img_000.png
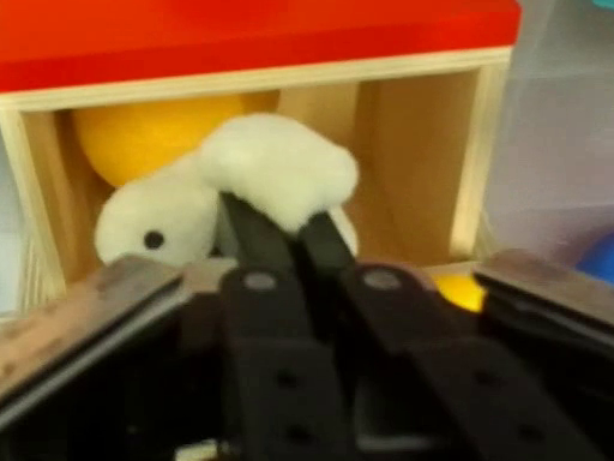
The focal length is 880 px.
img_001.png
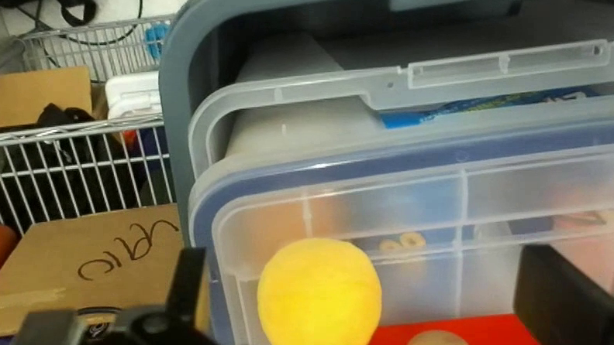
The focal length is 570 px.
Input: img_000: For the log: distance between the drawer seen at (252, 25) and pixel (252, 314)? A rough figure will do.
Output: 9 centimeters.
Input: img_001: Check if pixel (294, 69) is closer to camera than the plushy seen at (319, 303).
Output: No.
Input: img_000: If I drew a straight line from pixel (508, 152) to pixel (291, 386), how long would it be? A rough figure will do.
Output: 29 centimeters.
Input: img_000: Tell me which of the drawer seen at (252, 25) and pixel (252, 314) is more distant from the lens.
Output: The drawer seen at (252, 25).
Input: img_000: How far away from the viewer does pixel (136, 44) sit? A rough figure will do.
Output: 19 centimeters.
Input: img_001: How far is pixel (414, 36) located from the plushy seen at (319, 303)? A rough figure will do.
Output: 34 centimeters.
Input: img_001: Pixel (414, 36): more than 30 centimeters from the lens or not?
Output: Yes.
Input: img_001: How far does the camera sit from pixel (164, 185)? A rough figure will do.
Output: 74 centimeters.
